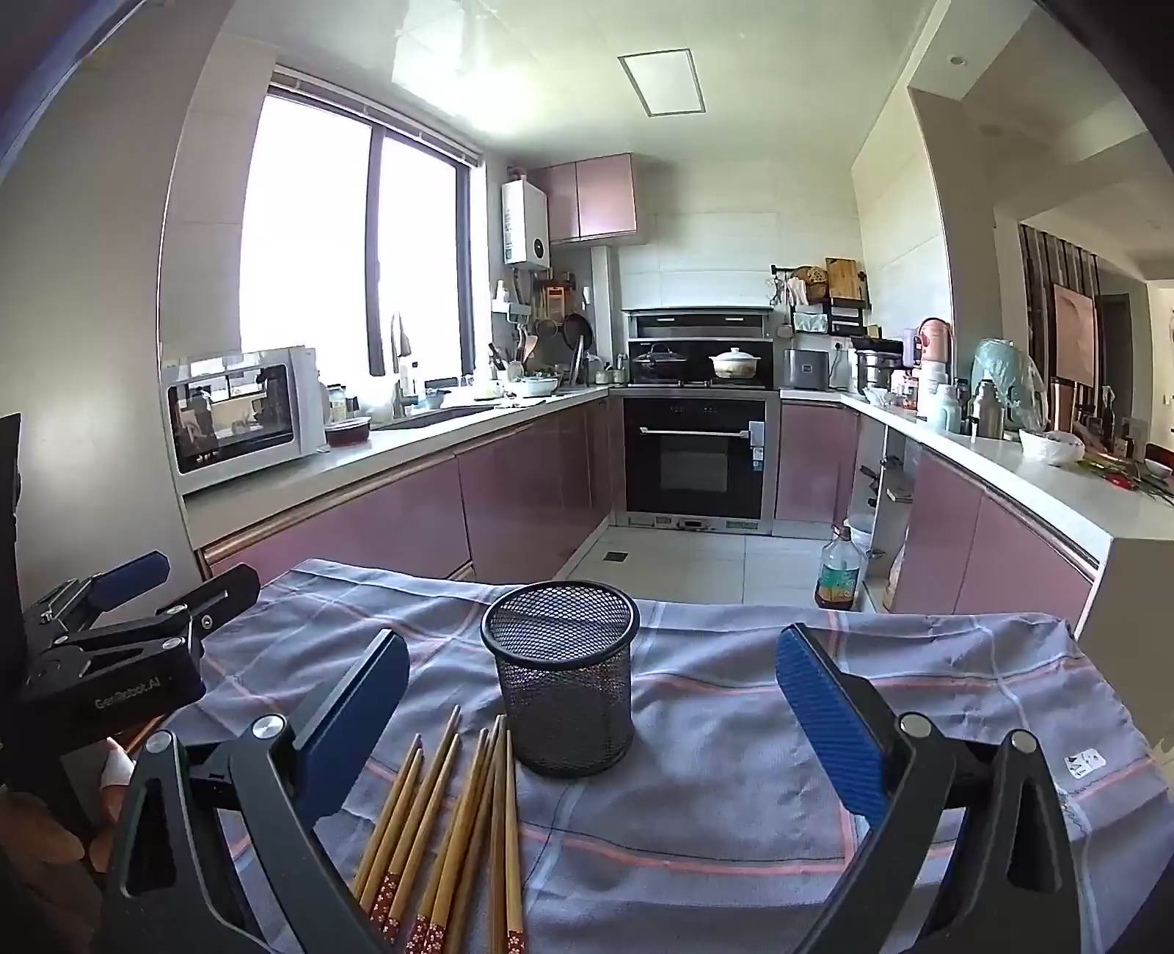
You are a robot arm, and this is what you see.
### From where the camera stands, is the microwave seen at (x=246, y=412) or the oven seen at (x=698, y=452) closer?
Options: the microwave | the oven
the microwave

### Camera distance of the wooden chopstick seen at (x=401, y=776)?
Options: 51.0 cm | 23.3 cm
23.3 cm

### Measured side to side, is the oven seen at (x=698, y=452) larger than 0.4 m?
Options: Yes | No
Yes

